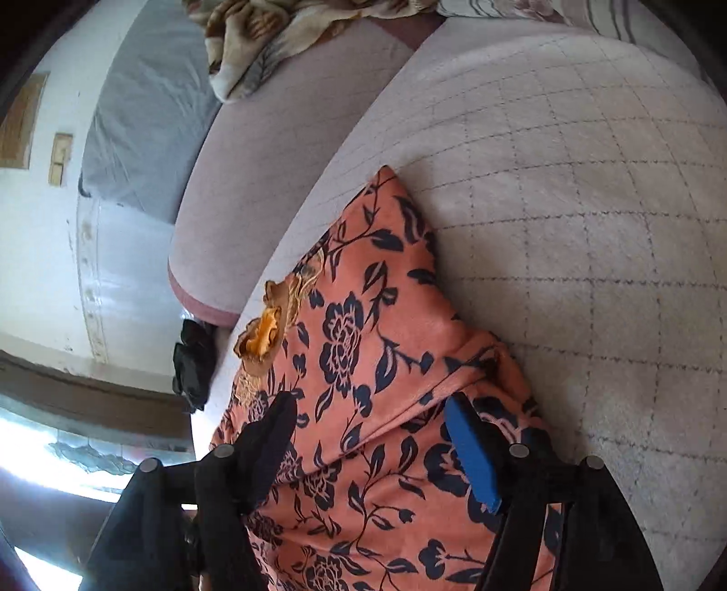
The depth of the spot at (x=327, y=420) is 0.200 m.
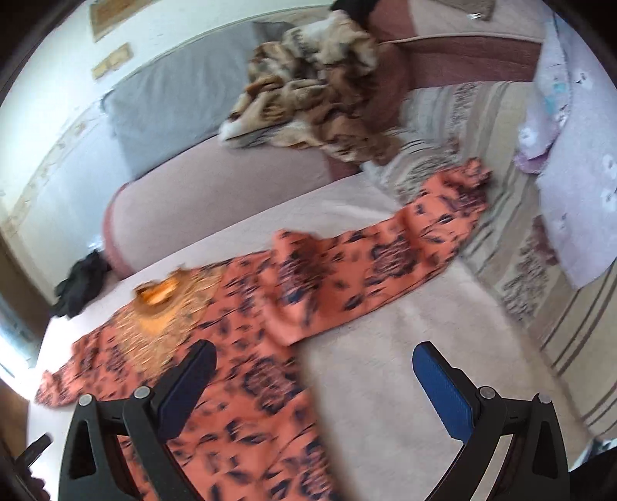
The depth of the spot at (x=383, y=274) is 0.301 m.
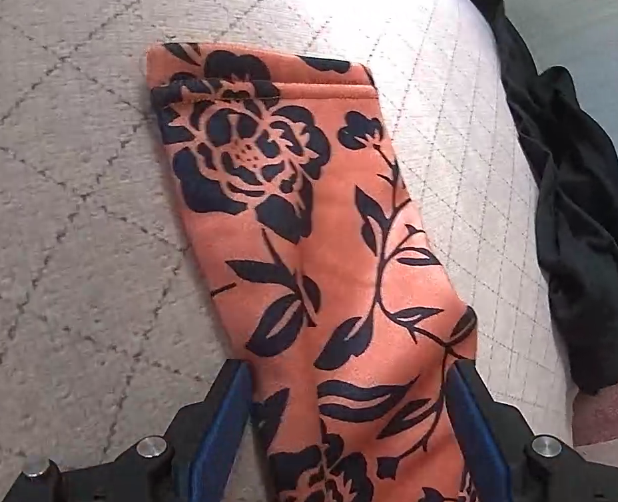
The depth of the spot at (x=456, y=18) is 0.340 m.
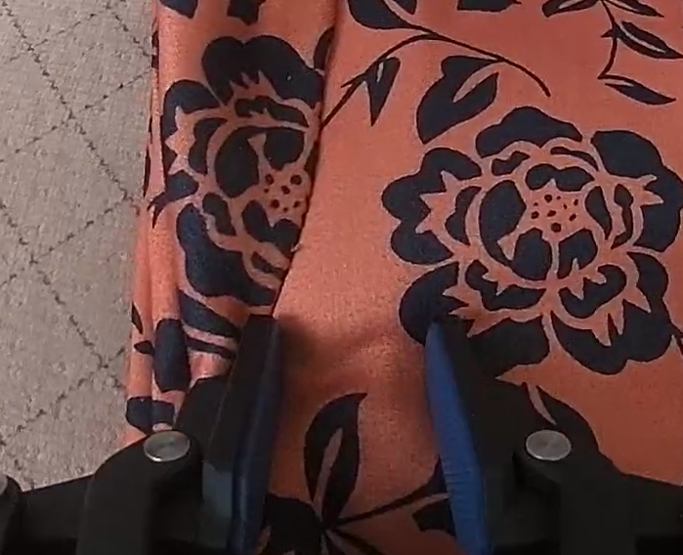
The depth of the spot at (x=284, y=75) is 0.138 m.
